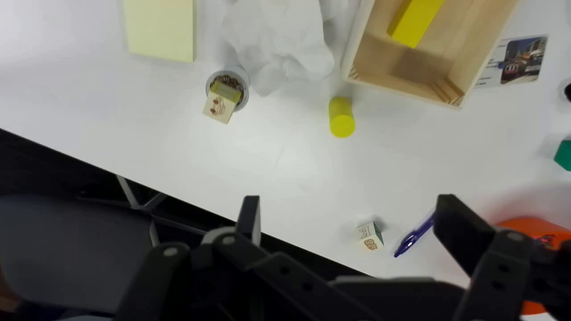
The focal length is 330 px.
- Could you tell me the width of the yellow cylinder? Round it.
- 3 cm
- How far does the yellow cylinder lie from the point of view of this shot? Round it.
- 37 cm
